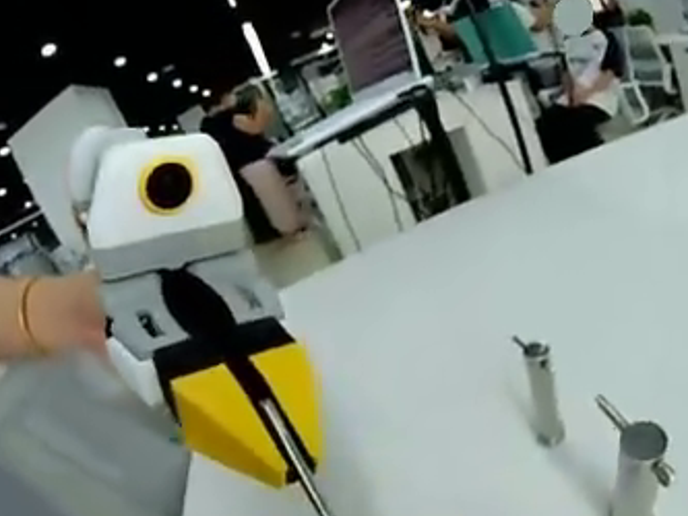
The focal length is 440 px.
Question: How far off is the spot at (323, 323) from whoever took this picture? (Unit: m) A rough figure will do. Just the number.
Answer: 0.4

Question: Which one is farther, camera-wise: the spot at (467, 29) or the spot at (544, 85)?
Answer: spot at (544, 85)

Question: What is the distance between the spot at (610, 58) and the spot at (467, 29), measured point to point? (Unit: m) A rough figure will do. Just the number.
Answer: 1.1

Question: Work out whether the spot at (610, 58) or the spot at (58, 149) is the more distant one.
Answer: spot at (58, 149)

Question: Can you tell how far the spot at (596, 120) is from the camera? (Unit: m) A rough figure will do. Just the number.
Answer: 2.1

